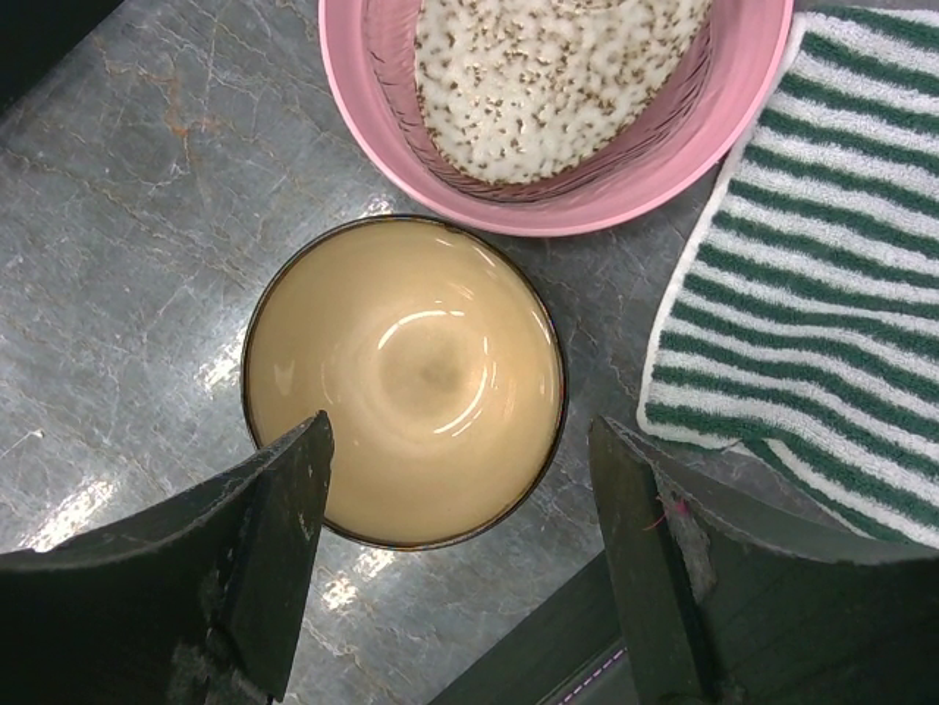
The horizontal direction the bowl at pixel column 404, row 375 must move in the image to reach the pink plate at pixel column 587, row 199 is right.
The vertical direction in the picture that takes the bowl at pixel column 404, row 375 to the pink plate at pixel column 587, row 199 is up.
